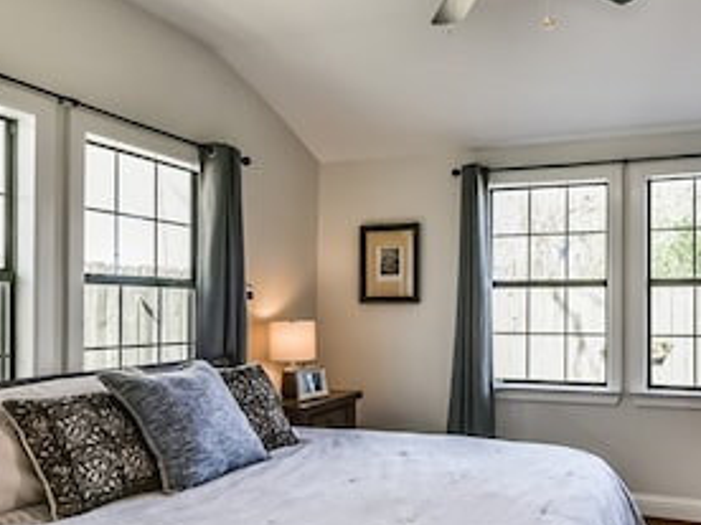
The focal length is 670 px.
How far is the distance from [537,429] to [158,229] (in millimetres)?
2610

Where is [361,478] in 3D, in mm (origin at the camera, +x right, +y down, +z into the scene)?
(58, 816, 2467)

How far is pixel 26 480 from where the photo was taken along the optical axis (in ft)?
7.38

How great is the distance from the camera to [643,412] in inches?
153

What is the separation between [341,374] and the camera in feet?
16.2

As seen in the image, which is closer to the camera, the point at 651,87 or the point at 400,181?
the point at 651,87

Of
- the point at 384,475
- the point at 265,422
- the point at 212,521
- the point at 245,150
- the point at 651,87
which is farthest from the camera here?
the point at 245,150

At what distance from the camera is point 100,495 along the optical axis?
225cm

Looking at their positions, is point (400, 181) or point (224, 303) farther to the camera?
point (400, 181)

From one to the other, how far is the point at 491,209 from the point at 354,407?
162 cm

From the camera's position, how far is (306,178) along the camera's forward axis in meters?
4.92

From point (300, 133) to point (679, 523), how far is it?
355 centimetres

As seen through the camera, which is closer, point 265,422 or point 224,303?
point 265,422

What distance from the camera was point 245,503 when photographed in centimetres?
222

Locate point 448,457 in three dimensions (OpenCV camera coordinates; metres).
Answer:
(0.42, 0.83, 2.71)

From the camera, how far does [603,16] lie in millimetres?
3233

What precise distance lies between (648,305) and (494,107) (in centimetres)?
157

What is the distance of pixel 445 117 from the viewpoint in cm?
427

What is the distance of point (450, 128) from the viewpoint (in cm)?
436

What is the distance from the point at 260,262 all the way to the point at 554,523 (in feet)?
9.51

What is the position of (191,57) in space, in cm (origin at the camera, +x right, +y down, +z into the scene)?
(-82, -110, 391)

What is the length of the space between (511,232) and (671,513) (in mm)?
2085

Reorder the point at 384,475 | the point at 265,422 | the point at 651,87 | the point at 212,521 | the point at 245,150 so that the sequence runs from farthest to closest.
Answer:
the point at 245,150
the point at 651,87
the point at 265,422
the point at 384,475
the point at 212,521
